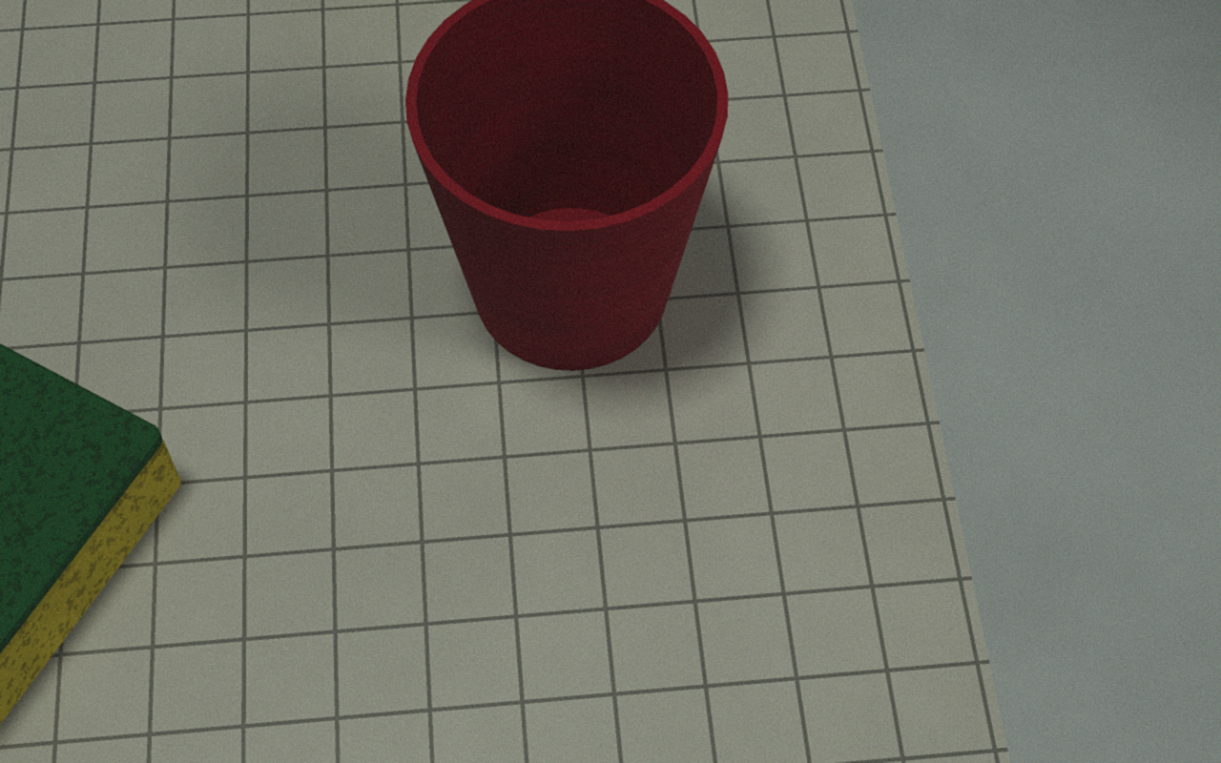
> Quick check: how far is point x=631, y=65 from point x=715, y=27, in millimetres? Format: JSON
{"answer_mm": 108}
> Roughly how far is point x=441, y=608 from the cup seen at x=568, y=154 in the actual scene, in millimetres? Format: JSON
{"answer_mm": 149}
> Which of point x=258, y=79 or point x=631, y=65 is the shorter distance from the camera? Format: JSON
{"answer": "point x=631, y=65"}
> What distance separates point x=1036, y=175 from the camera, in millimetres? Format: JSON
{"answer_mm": 607}
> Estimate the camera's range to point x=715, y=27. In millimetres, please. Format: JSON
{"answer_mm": 637}
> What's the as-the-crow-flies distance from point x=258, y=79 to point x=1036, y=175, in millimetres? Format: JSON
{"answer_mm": 265}
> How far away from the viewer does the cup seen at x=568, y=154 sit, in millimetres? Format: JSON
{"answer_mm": 574}
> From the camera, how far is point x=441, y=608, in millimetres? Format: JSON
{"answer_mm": 527}
